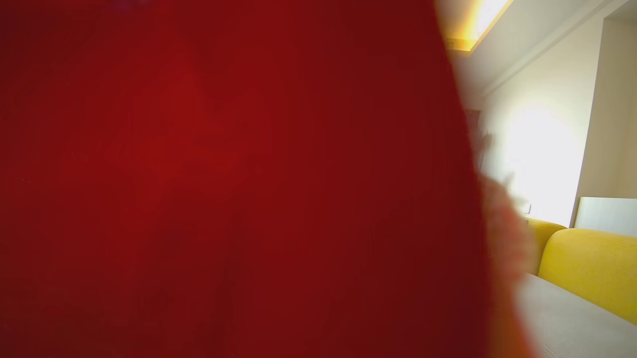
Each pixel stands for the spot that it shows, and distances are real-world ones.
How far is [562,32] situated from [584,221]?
4.768 ft

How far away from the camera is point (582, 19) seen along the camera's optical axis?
1619mm

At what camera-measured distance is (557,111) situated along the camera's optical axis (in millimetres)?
1708

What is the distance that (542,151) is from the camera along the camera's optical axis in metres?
1.789

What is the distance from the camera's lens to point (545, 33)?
1879 mm

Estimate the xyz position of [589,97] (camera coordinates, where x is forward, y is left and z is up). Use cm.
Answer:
(148.8, -173.9, 51.8)

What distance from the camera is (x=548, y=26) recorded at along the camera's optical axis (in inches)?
71.57

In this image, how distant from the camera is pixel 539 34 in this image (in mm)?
1906

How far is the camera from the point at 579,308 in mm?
862

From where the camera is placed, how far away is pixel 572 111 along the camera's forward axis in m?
1.592

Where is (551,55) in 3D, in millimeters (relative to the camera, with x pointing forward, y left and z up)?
(1858, -1850, 974)

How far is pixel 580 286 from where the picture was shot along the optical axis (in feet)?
3.502

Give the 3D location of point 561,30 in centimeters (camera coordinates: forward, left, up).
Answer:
(177.3, -186.4, 113.1)
